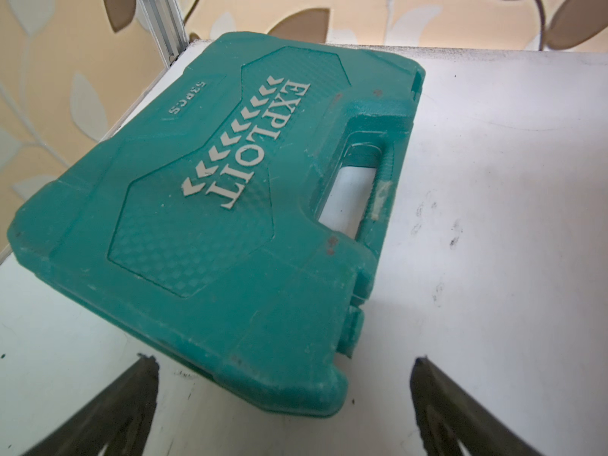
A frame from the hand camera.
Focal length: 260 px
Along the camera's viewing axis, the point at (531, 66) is 30.6 cm out.
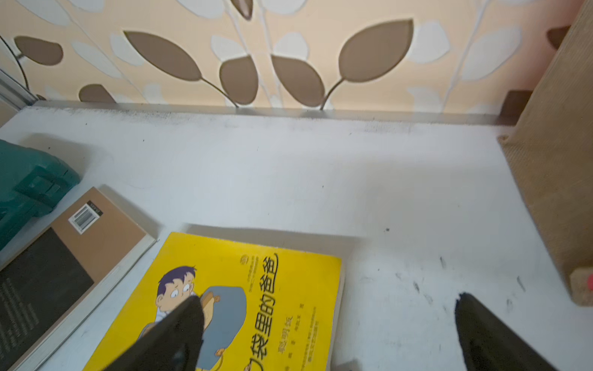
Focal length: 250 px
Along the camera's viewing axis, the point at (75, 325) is 32.3 cm out.
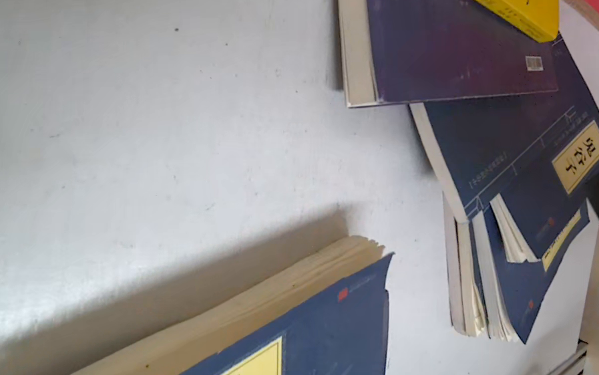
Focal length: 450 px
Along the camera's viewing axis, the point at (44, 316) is 16.9 cm out.
